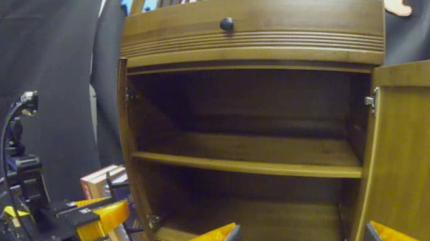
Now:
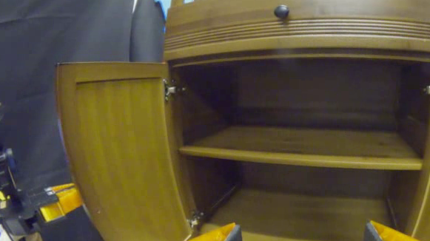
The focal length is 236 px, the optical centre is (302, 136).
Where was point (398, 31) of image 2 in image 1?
[339, 43]
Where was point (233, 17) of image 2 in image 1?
[184, 28]
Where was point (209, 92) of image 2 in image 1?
[163, 99]
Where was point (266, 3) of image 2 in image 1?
[217, 14]
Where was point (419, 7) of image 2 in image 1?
[362, 18]
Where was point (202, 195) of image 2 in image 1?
[157, 200]
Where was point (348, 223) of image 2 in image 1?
[299, 228]
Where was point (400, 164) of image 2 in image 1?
[341, 172]
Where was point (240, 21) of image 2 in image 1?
[190, 33]
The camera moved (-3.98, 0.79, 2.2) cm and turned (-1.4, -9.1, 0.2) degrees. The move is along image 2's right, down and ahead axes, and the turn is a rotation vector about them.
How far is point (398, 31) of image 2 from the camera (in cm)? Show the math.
Same point in image 1: (339, 43)
Lens distortion: too large to triangulate
Depth by eye: about 33.8 cm
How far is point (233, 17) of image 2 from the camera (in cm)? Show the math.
Same point in image 1: (184, 28)
Lens distortion: too large to triangulate
Depth by eye: about 38.2 cm
